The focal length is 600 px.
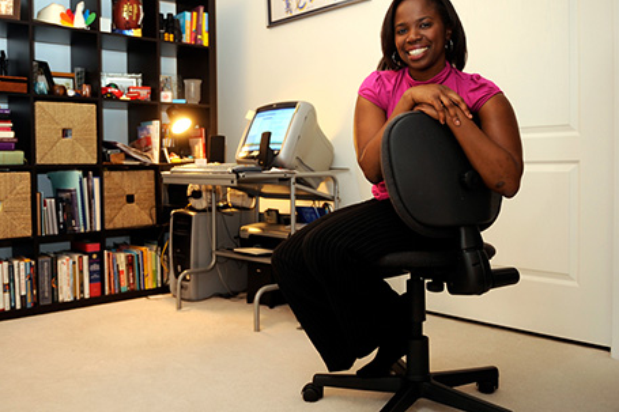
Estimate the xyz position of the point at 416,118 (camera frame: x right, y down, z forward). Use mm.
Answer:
(236, -191, 1314)

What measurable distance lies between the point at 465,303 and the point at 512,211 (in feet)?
1.57

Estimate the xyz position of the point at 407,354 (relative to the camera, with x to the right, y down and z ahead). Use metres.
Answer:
(0.26, 0.39, 1.61)

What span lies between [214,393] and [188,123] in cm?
202

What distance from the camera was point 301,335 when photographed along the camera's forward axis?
99.4 inches

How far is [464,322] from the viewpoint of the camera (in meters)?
2.72

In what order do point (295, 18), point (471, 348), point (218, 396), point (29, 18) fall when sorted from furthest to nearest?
point (295, 18) > point (29, 18) > point (471, 348) > point (218, 396)

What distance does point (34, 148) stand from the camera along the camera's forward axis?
2921mm

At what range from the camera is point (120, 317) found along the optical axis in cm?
285

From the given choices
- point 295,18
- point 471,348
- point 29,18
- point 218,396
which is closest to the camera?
point 218,396

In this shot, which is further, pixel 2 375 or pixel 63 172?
pixel 63 172

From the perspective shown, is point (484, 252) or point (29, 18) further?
point (29, 18)

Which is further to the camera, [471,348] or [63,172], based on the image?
[63,172]

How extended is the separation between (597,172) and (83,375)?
6.52 feet

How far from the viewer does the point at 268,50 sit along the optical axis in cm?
363

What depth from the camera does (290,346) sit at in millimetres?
2365

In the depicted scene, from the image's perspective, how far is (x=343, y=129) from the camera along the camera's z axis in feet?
10.5

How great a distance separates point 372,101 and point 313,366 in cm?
99

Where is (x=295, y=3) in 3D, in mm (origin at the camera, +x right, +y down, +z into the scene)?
(-79, -1170, 3416)

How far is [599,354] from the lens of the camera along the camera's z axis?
7.36 feet

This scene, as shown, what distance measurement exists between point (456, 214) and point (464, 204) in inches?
1.2

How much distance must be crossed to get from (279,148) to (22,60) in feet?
4.57

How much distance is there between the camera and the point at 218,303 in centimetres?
311
